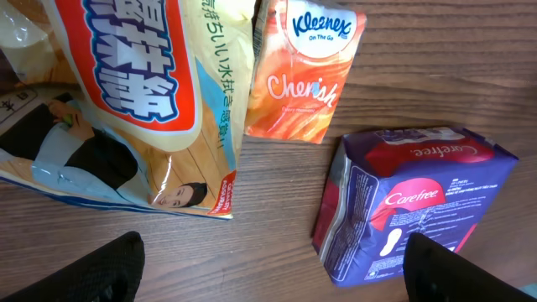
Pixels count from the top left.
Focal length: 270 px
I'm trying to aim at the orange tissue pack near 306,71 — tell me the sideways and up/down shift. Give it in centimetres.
1.9 centimetres to the right, then 4.8 centimetres up
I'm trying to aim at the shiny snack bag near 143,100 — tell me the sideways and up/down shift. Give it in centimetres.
4.2 centimetres to the left, then 4.7 centimetres up
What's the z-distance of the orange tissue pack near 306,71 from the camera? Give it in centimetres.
13.7 centimetres
